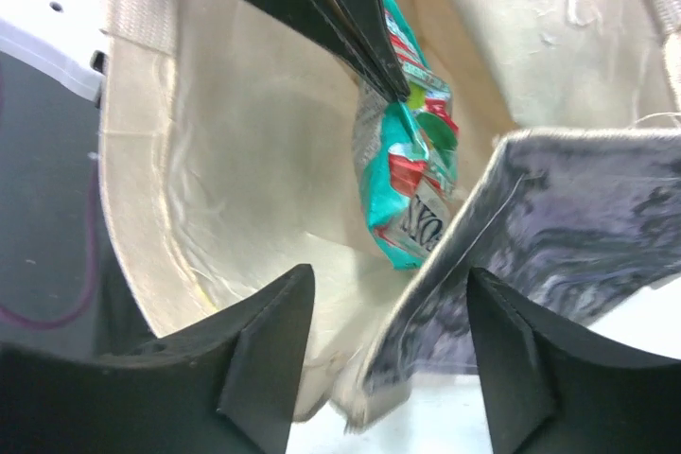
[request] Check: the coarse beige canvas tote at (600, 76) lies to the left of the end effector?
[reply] no
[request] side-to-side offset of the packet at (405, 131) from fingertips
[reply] right by 0.007 m
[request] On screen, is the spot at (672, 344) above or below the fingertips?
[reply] below
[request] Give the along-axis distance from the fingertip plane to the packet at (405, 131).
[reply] 0.079 m
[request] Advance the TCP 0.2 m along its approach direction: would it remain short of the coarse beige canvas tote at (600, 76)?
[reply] no
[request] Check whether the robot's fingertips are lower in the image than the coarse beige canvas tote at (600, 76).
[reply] yes
